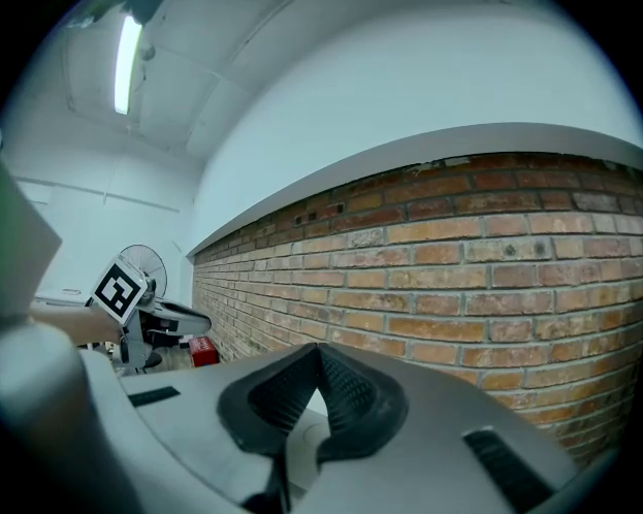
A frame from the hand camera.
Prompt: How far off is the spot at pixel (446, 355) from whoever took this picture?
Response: 0.257 metres

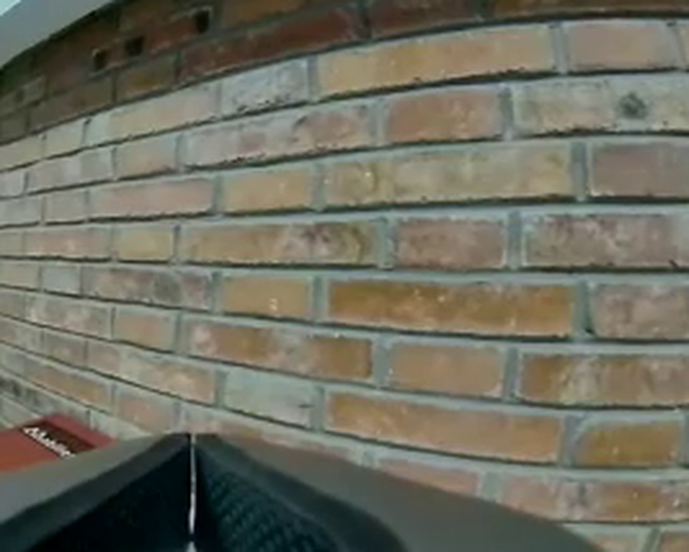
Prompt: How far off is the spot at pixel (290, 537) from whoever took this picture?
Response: 0.075 metres

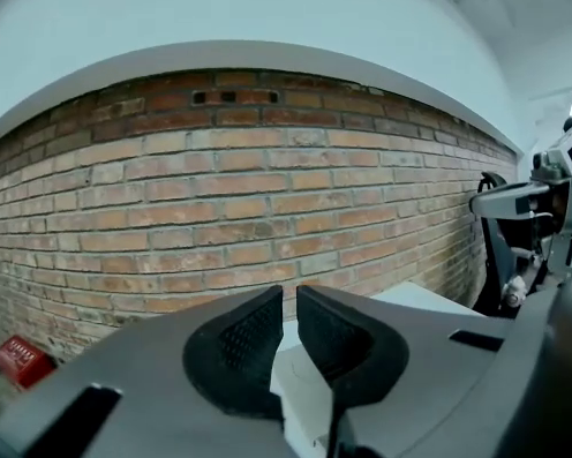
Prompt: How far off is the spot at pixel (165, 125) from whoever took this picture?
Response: 0.323 metres

